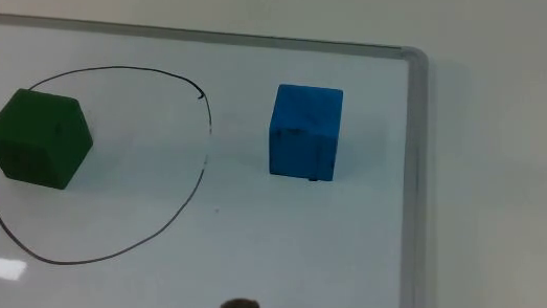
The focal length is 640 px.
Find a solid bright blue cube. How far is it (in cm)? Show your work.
Location: (308, 132)
Edge pixels: (297, 177), (310, 87)
Span in the image = √((310 - 297)² + (177 - 87)²) = 91 px
Real span ≈ 6.9 cm
Distance = focal length · real span / span in the image = 640 · 6.9 / 91 = 48.5 cm
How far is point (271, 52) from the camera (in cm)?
59.0
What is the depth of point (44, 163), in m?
0.460
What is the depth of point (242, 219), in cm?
46.5
